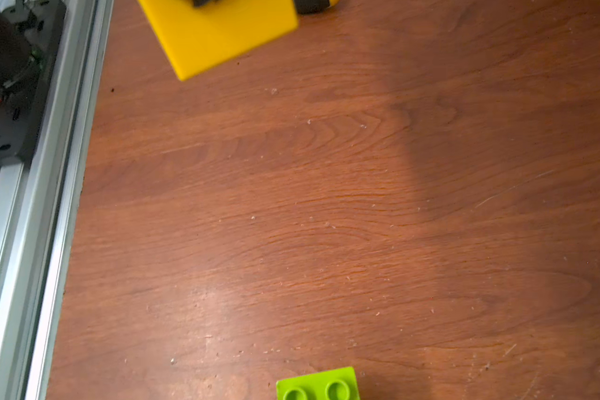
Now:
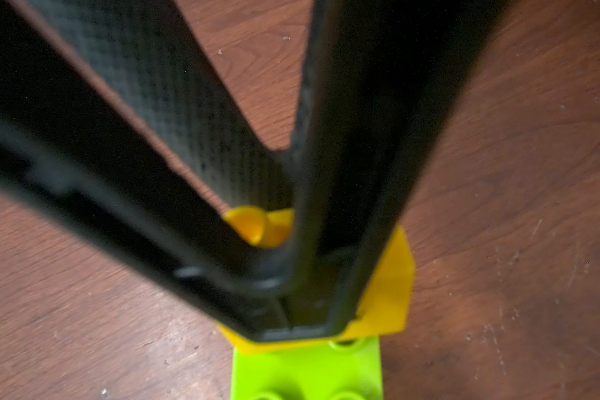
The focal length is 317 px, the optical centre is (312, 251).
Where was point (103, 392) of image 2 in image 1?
[171, 360]
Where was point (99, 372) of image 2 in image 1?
[172, 345]
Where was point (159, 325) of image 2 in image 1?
[218, 326]
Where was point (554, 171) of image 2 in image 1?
[538, 309]
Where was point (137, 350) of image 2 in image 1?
[200, 338]
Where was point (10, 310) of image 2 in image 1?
[120, 279]
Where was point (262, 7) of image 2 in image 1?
[351, 92]
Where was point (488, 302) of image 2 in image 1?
[455, 393]
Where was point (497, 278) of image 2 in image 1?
[467, 377]
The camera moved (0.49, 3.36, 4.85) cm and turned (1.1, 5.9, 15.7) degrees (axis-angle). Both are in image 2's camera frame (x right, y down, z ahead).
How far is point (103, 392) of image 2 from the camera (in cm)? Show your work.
Same point in image 1: (171, 360)
Lens distortion: small, but non-square pixels can throw off triangulation
Depth by eye ~ 13.7 cm
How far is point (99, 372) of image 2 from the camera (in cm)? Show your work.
Same point in image 1: (172, 345)
Lens distortion: small, but non-square pixels can throw off triangulation
Depth by eye ~ 14.0 cm
